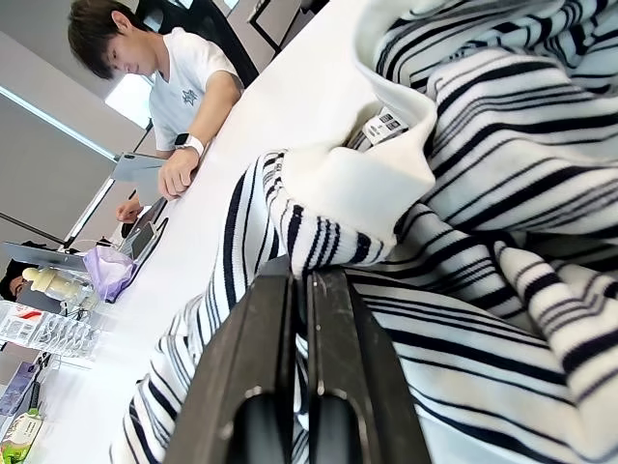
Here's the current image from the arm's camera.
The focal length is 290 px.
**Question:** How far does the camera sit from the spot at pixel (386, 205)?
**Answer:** 82 mm

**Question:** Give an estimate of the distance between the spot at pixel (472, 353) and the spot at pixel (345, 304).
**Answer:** 42 mm

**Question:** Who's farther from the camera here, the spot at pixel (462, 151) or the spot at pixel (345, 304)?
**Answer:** The spot at pixel (462, 151)

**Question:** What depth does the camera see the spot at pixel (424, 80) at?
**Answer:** 115 mm

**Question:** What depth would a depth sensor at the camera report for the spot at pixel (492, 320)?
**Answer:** 81 mm

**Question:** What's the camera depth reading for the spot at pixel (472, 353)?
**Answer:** 80 mm

